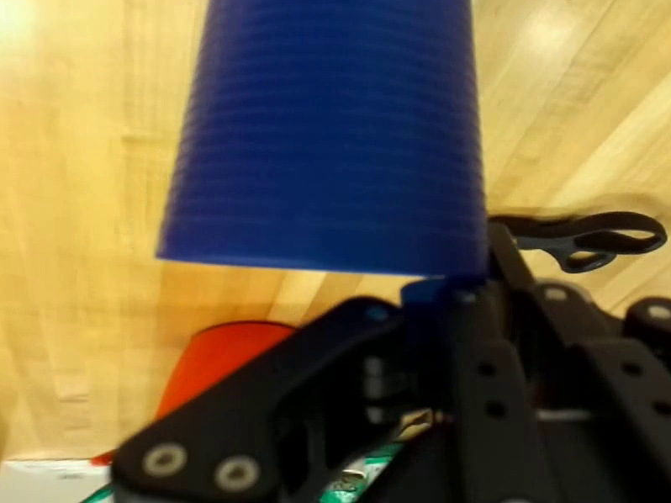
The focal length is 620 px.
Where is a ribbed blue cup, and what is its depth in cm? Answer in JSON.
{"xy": [326, 182], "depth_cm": 11.7}
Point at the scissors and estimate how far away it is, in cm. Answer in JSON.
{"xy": [584, 240], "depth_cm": 38.3}
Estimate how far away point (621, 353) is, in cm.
10.0
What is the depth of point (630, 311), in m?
0.12
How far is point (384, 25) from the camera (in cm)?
13.0
